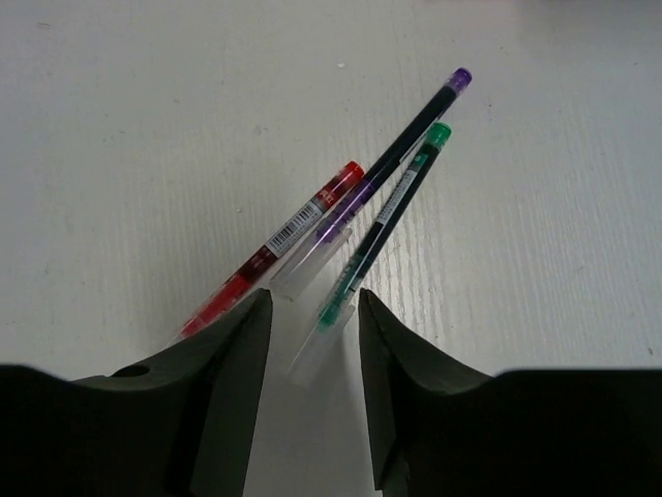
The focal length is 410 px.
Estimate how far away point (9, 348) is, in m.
0.19
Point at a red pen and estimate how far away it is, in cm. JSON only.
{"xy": [350, 175], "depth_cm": 19.5}
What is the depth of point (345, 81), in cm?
20.5
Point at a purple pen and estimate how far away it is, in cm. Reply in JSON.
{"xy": [327, 238], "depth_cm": 19.2}
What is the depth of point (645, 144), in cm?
20.6
